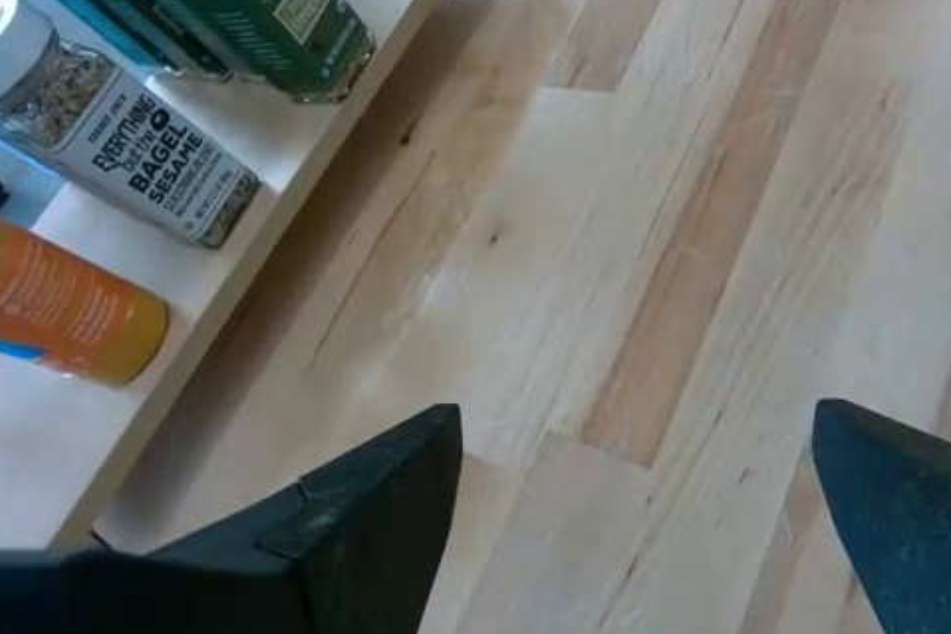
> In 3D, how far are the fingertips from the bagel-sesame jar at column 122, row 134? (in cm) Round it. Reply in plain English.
The distance separating the bagel-sesame jar at column 122, row 134 from the fingertips is 26 cm.
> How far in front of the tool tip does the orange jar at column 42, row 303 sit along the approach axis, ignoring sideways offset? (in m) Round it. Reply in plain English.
Along the tool axis, the orange jar at column 42, row 303 sits beyond the tool tip by 0.13 m.
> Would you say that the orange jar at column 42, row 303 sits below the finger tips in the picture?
No.
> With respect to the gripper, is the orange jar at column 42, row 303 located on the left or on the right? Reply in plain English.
To center on the orange jar at column 42, row 303, the arm must translate left.
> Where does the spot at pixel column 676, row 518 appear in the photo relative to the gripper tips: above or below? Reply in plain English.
In the photo, the spot at pixel column 676, row 518 is below the gripper tips.
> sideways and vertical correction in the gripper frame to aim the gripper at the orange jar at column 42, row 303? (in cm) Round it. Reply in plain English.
Aligning the claw with the orange jar at column 42, row 303 in the gripper's own frame takes 21 cm to the left and 2 cm down.
